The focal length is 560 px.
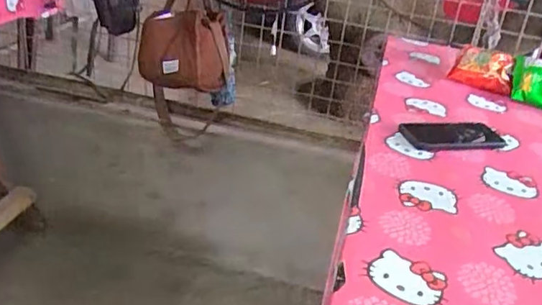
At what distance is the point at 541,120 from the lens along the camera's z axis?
1028mm

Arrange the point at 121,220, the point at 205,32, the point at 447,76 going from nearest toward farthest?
1. the point at 447,76
2. the point at 205,32
3. the point at 121,220

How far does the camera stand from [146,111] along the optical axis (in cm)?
169.4

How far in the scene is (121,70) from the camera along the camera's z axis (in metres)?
1.777

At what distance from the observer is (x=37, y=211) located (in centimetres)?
187.3

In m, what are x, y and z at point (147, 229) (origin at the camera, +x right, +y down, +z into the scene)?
(-0.405, 0.252, 1.870)

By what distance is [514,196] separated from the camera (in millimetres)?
779

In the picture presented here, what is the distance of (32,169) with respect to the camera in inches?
74.21

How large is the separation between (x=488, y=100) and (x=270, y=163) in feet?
2.479

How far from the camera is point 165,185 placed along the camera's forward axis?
71.27 inches

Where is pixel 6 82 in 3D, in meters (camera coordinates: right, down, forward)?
(-0.819, -0.218, 1.767)

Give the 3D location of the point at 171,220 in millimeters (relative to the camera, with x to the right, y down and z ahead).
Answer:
(-324, 221, 1849)

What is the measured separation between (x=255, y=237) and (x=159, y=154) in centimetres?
40.1

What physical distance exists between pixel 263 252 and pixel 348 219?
1174 millimetres

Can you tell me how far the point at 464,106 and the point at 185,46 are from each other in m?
0.709

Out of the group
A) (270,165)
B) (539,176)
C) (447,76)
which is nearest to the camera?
(539,176)

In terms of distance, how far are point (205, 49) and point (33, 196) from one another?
0.821 m

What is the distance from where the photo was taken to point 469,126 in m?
0.957

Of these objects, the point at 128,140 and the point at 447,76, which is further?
the point at 128,140

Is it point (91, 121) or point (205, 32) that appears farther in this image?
point (91, 121)

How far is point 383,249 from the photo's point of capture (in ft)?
2.049

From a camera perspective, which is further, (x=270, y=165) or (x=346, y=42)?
(x=270, y=165)

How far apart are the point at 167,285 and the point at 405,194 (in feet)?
4.299
